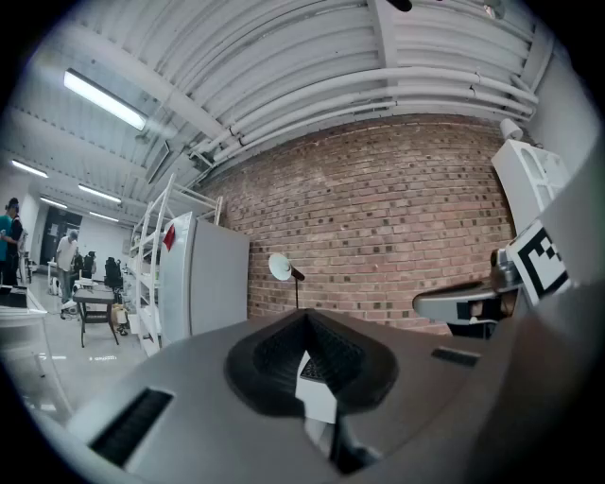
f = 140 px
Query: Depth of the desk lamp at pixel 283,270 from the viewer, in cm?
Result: Roughly 74.6 centimeters.
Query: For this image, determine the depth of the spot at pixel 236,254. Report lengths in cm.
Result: Looks like 101.4 centimeters.
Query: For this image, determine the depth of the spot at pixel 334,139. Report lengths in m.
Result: It's roughly 1.122 meters from the lens.
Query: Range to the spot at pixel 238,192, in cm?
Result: It's about 145.7 centimeters away.
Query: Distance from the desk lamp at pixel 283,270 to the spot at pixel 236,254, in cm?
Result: ~47.9 centimeters
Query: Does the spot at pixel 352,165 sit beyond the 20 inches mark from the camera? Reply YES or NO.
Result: YES
